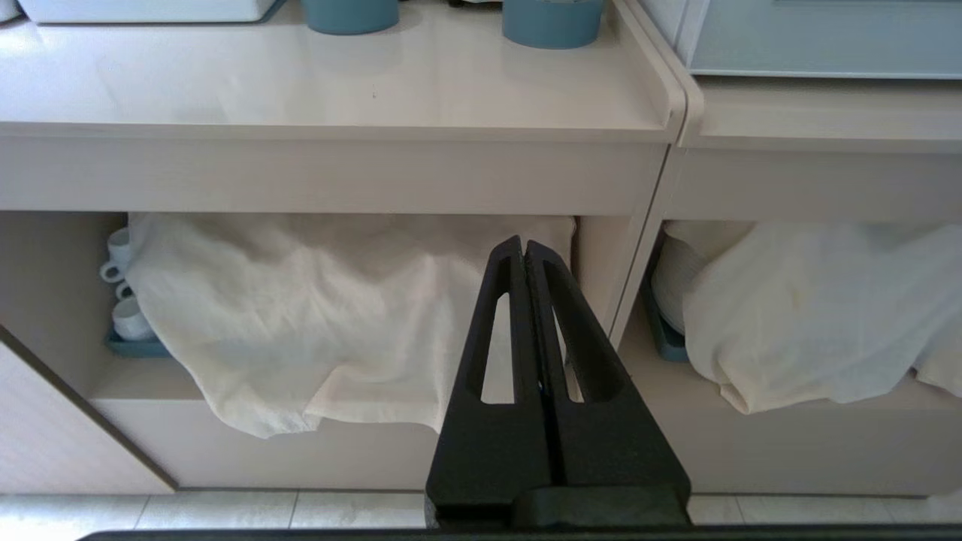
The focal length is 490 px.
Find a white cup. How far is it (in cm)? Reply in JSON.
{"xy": [131, 325], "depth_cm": 81.2}
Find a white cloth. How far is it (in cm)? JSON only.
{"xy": [309, 306], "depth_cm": 75.2}
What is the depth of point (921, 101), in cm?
49.3
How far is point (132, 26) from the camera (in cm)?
60.5
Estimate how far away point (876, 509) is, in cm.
106.7
